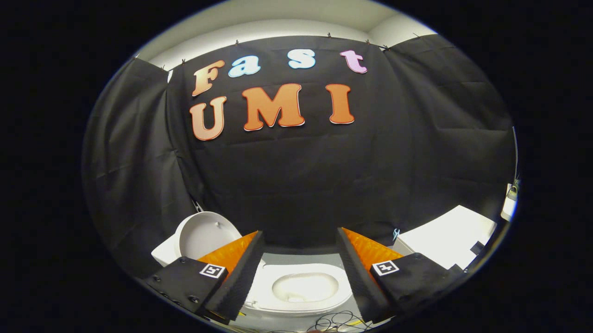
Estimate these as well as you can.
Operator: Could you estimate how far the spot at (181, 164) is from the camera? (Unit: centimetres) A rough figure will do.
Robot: about 96cm
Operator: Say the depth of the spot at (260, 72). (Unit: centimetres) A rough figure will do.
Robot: about 81cm
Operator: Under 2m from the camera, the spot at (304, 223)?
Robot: yes
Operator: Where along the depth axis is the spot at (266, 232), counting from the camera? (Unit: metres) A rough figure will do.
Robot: about 1.18m
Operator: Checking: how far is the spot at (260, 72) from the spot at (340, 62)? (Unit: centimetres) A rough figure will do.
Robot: about 60cm
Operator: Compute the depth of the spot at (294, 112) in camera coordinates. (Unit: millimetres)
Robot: about 894mm
